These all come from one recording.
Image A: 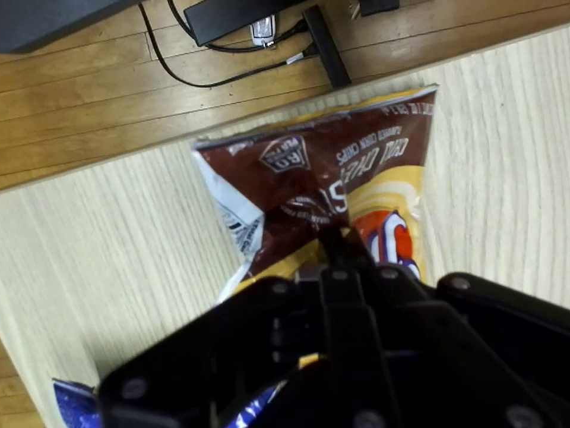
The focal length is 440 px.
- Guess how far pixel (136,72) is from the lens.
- Estimated at 90.6 centimetres.
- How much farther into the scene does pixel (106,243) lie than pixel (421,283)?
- 10.4 centimetres, approximately.
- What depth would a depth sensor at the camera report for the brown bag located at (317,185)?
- It's roughly 15.7 centimetres from the lens.
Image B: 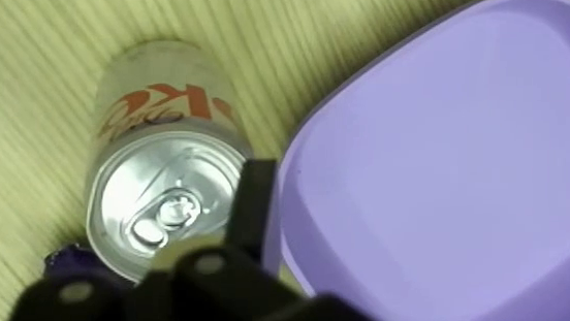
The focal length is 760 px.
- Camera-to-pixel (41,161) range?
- It's about 33.8 centimetres away.
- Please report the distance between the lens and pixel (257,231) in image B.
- Somewhere near 13.0 centimetres.
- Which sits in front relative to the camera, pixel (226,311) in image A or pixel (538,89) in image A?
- The nearer one is pixel (226,311) in image A.
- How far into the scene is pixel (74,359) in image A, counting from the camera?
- It's about 25.9 centimetres away.
